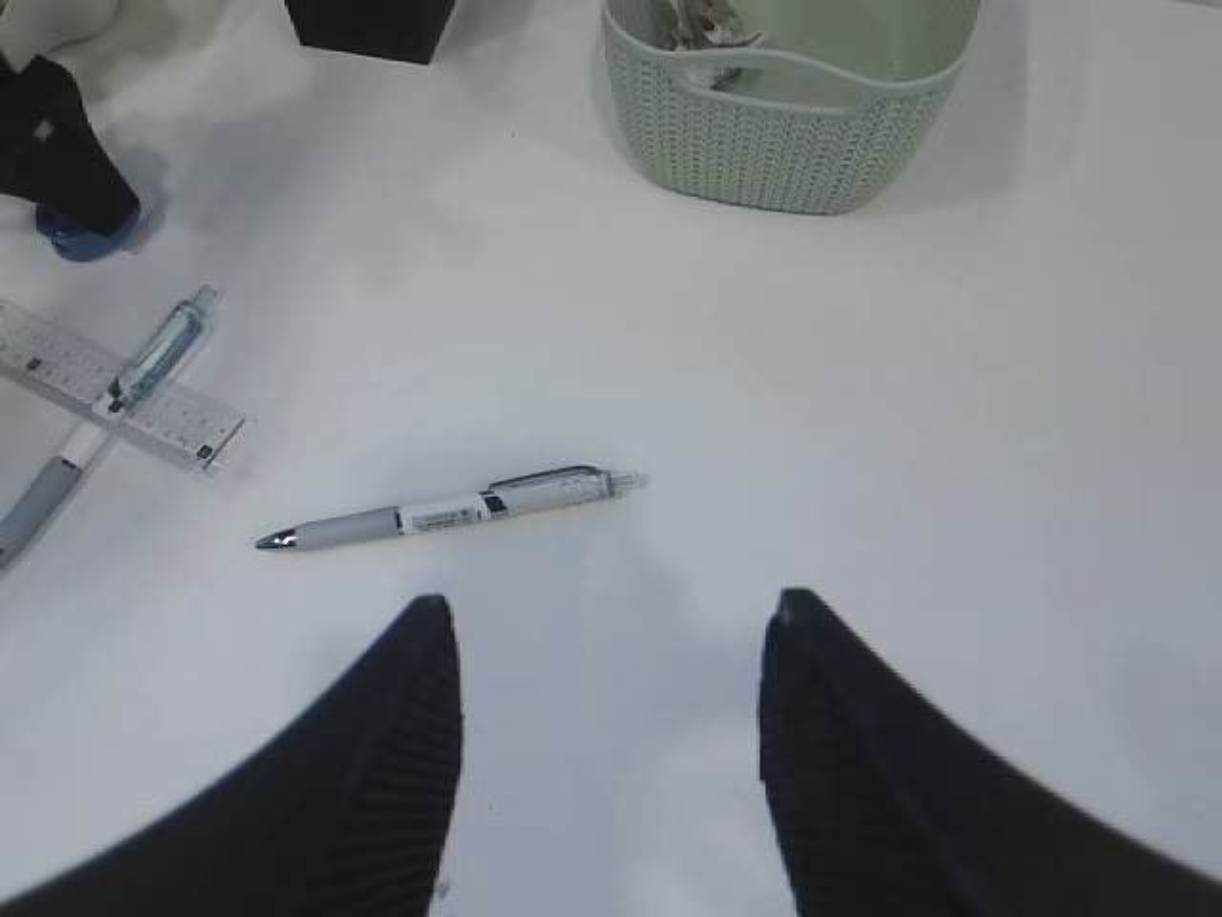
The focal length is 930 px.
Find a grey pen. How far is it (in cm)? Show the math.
Location: (575, 486)
Opposite edges: (260, 548), (635, 473)
Size in pixels = √((635 - 260)² + (548 - 473)²) = 382 px
True size ≈ 14.8 cm
Depth = focal length × true size / size in pixels = 930 × 14.8 / 382 = 36.0 cm
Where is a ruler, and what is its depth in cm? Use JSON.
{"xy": [184, 428], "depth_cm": 38.9}
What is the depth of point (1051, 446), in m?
0.38
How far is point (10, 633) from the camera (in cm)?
35.4
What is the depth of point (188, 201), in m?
0.45
